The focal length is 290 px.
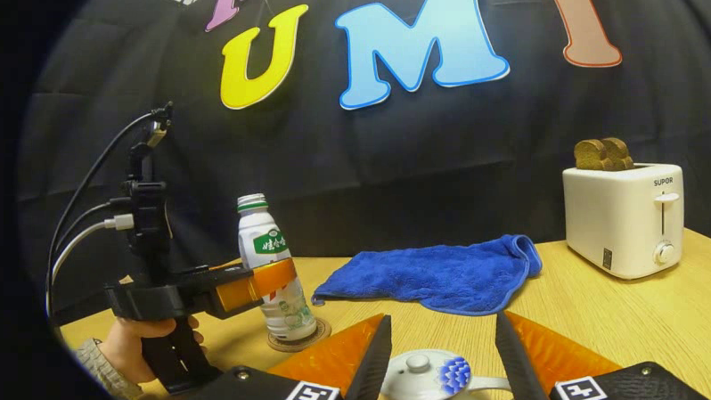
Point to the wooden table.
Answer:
(707, 322)

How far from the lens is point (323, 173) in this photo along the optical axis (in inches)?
26.28

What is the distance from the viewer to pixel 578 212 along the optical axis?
34.8 centimetres

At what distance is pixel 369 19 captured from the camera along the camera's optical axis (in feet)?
1.861

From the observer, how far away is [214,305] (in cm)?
21.5

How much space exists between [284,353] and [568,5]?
0.916 m

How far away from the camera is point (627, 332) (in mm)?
139

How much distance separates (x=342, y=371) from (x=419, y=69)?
60.3 cm

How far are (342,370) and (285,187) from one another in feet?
2.164

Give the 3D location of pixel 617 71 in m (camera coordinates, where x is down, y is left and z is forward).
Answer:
(-0.333, -0.540, 0.359)

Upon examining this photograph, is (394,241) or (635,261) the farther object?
(394,241)

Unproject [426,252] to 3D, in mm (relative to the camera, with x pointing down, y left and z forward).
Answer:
(106, -122, 479)

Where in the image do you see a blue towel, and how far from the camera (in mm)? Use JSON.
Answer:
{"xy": [440, 273], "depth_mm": 394}

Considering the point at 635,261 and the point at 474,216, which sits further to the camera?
the point at 474,216

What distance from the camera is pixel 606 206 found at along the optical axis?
0.256m

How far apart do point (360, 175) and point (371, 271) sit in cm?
25.7

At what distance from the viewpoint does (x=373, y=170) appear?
0.613 m

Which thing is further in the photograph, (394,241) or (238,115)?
(238,115)

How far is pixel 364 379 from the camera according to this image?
0.283ft

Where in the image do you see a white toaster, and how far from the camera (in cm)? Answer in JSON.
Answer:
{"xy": [625, 220], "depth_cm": 21.9}

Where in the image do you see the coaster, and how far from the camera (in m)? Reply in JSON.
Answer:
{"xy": [304, 338], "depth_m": 0.295}
